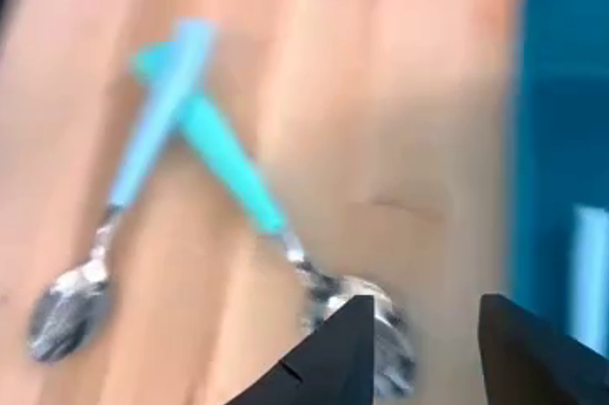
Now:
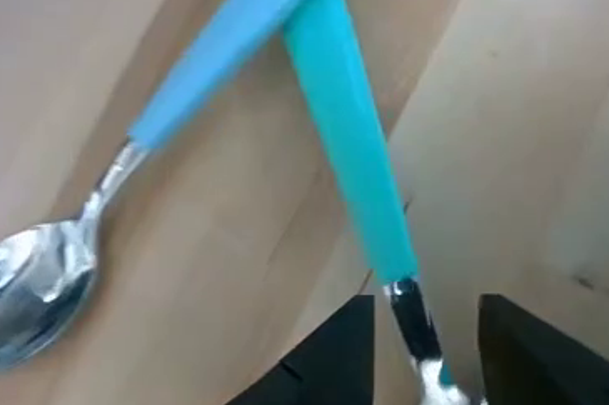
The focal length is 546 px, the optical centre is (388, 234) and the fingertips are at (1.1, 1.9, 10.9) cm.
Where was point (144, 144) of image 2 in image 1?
[119, 208]
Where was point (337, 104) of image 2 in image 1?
[218, 154]
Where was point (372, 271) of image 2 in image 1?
[263, 237]
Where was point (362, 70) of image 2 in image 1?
[228, 131]
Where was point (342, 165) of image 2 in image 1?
[231, 185]
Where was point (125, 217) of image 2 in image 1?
[120, 252]
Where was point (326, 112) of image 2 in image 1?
[213, 160]
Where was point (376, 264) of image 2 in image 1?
[263, 229]
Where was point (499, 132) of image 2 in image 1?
[314, 139]
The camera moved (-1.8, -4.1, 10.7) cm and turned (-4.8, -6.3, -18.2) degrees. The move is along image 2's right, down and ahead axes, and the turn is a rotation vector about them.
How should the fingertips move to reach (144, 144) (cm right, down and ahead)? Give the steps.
Same point in image 1: (119, 208)
Lens distortion: small
Corrected for the turn = (119, 208) rotated by (4.8, 6.3, 18.2) degrees = (214, 94)
Parallax in x = 214 − 144 = 70 px
Pixels from centre = 214 − 388 = -174 px
Depth = (focal length × move right − pixels from centre × move ahead) / parallax = (546 × (-1.8) − (-174) × 10.7) / 70 = (-982.8 − (-1861.8)) / 70 = 879 / 70 = 12.6 cm
Right of the camera = (x − centre x) × depth / focal length = (144 − 388) × 12.6 / 546 = -5.6 cm
Down from the camera = (y − centre y) × depth / focal length = (144 − 234) × 12.6 / 546 = -2.1 cm
From the fingertips = (right, down, depth) − fingertips = (-5.6, -2.1, 12.6) − (1.1, 1.9, 10.9) = (-6.7, -4.0, 1.7) cm
Would the fingertips close on that exact spot? no
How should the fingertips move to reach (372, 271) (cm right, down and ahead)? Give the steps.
Same point in image 1: (263, 237)
Lens distortion: small
Corrected for the turn = (263, 237) rotated by (4.8, 6.3, 18.2) degrees = (336, 163)
Parallax in y = 163 − 271 = -108 px
Pixels from centre = 163 − 234 = -71 px
Depth = (focal length × move down − pixels from centre × move ahead) / parallax = (546 × (-4.1) − (-71) × 10.7) / (-108) = (-2238.6 − (-759.7)) / (-108) = -1478.9 / (-108) = 13.7 cm
Right of the camera = (x − centre x) × depth / focal length = (372 − 388) × 13.7 / 546 = -0.4 cm
Down from the camera = (y − centre y) × depth / focal length = (271 − 234) × 13.7 / 546 = 0.9 cm
From the fingertips = (right, down, depth) − fingertips = (-0.4, 0.9, 13.7) − (1.1, 1.9, 10.9) = (-1.5, -1.0, 2.8) cm
Would the fingertips close on that exact spot? no
